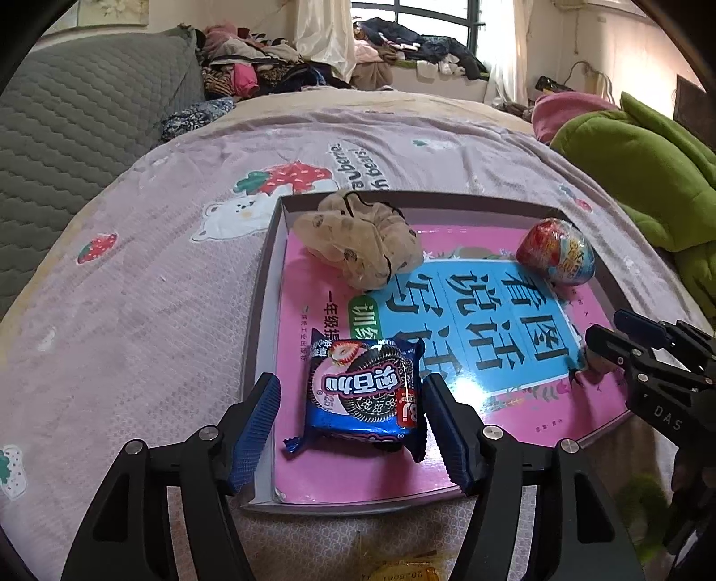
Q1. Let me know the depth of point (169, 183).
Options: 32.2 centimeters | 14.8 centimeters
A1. 32.2 centimeters

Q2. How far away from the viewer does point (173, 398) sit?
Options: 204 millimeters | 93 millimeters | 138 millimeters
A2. 138 millimeters

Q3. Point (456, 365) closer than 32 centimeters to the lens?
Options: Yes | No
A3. Yes

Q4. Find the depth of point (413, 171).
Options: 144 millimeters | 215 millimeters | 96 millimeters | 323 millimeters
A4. 323 millimeters

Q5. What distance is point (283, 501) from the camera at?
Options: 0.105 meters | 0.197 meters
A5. 0.105 meters

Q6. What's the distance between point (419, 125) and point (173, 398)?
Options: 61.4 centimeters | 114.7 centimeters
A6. 61.4 centimeters

